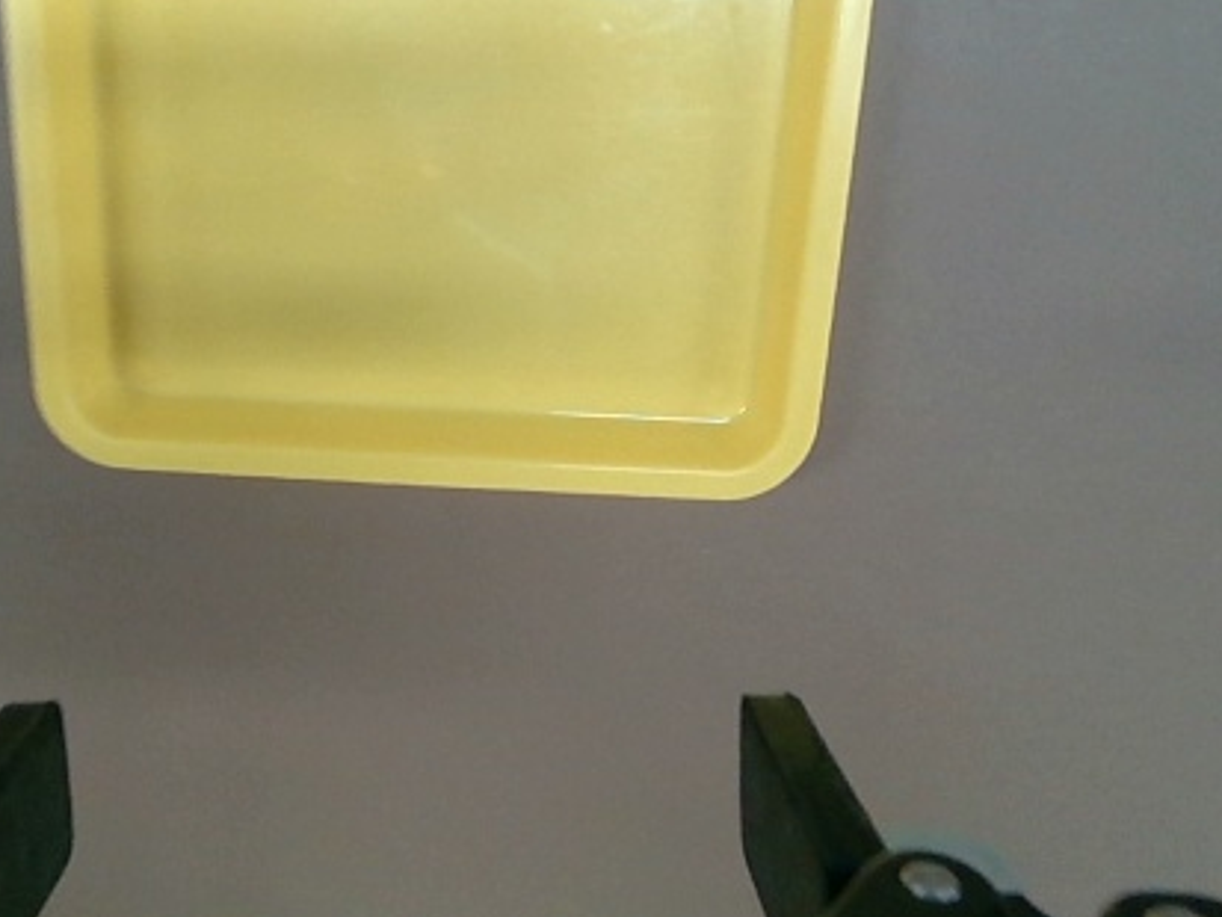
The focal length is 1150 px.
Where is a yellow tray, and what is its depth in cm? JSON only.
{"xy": [436, 143], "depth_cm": 47.8}
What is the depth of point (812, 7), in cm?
44.4
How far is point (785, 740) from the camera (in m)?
0.133
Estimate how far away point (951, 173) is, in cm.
46.8
